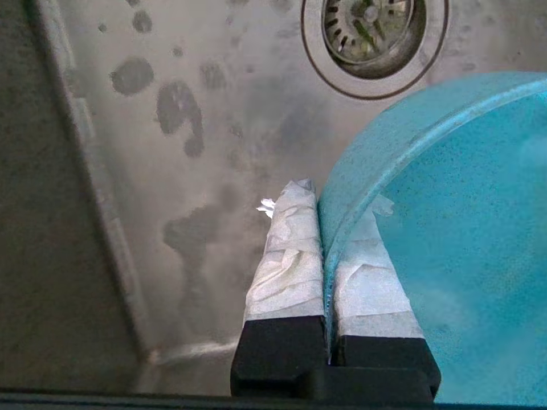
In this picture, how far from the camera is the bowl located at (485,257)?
18.5 cm
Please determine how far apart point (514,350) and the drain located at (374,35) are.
23.8 cm
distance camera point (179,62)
27.1 cm
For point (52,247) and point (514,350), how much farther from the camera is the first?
5.1 cm
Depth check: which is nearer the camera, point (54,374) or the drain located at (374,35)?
point (54,374)
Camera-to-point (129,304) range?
31.6 cm
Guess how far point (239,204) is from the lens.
31.0 cm
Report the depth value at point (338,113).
30.1 cm
